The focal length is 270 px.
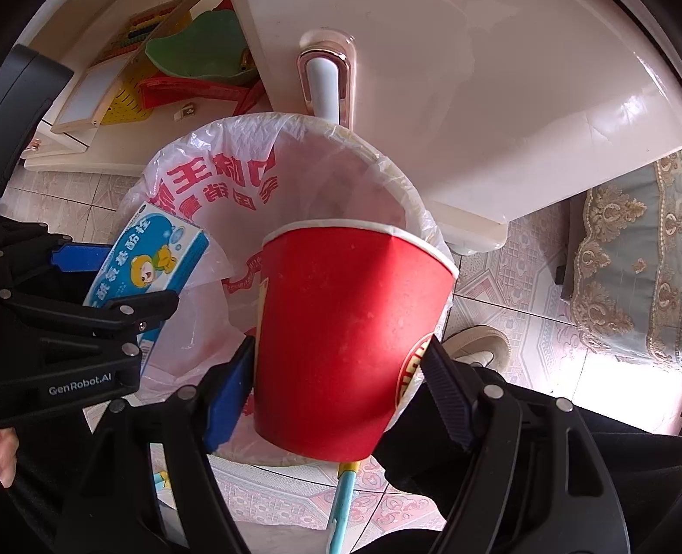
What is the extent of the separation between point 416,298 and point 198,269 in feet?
0.696

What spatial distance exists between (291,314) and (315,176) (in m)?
0.147

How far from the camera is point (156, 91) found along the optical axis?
0.232 metres

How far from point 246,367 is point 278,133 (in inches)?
5.80

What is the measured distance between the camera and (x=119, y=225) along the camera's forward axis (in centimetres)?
15.5

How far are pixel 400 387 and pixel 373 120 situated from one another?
168 millimetres

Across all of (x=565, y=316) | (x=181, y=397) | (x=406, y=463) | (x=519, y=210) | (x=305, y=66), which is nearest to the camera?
(x=181, y=397)

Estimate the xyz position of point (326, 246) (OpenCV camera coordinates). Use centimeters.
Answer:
(-0.5, -1.0, 8.8)

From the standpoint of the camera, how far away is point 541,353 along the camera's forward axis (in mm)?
394

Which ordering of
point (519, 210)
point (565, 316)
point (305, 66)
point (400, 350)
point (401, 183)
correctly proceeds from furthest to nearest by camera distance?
1. point (565, 316)
2. point (519, 210)
3. point (401, 183)
4. point (305, 66)
5. point (400, 350)

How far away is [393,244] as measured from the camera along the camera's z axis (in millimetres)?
87

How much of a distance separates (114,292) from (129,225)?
47mm

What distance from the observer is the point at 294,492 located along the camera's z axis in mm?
387

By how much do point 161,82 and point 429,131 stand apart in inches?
10.97

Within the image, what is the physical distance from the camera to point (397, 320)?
86 millimetres

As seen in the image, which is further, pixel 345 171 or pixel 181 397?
pixel 345 171

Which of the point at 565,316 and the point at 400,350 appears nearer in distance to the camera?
the point at 400,350

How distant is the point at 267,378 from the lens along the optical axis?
0.089 m

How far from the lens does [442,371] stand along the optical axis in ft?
0.285

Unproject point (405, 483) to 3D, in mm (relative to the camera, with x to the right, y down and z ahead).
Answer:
(64, 209, 204)

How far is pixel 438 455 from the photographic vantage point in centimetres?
18.4

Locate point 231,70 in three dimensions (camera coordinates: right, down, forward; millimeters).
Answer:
(-167, -311, 287)

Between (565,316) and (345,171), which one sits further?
(565,316)
